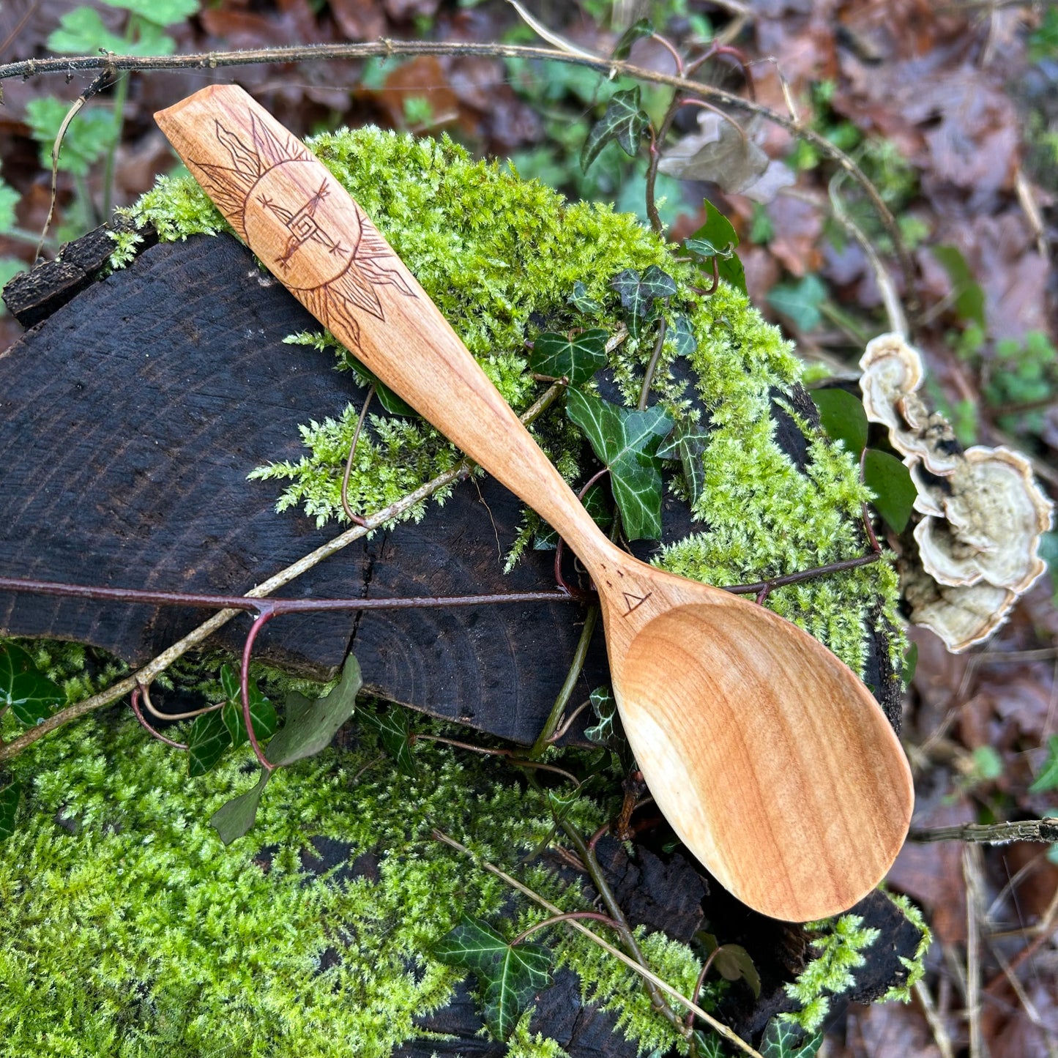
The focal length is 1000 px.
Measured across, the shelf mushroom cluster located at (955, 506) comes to 3.7 cm.
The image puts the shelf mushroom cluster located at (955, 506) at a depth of 28.6 cm.
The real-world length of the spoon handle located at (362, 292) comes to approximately 13.6 cm.
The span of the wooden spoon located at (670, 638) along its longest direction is 24.7 cm.
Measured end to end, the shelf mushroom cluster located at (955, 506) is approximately 8.9 cm.
